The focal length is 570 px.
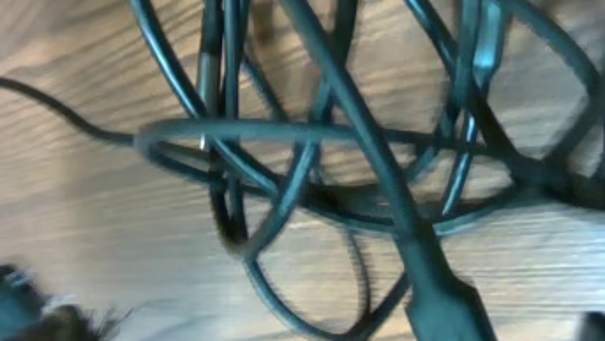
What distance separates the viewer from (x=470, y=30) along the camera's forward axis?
0.140 meters

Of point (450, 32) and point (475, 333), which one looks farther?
point (450, 32)

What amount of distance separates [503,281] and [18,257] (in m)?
0.365

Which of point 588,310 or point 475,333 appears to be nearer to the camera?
point 475,333

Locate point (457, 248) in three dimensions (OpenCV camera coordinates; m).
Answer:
(0.053, 0.026, 0.192)

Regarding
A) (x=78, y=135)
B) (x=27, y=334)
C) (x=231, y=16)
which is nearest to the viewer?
(x=27, y=334)

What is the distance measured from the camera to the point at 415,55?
0.164m

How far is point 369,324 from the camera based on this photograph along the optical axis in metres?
0.240

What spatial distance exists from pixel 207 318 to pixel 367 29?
204mm

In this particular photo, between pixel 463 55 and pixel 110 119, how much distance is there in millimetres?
183

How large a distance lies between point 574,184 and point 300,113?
0.305 feet

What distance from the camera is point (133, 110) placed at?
25.9 centimetres

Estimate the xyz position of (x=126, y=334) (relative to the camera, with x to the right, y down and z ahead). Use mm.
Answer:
(-114, 106, 391)

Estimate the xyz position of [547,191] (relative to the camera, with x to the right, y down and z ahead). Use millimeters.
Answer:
(71, 6, 160)

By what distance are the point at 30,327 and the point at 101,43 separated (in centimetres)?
18.4

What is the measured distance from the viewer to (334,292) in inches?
9.58

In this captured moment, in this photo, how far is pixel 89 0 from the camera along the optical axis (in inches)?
9.36

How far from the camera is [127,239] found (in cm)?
32.3

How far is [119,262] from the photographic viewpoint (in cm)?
34.2

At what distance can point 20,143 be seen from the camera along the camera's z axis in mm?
340

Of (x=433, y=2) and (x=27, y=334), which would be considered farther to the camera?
(x=433, y=2)

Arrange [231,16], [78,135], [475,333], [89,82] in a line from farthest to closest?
[78,135]
[89,82]
[231,16]
[475,333]

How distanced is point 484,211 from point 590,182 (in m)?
0.033
